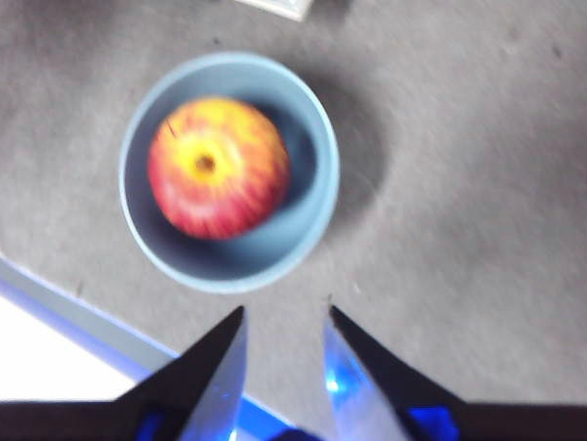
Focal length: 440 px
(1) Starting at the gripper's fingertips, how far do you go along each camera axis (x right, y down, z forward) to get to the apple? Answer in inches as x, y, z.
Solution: (-1.4, -2.5, 3.4)
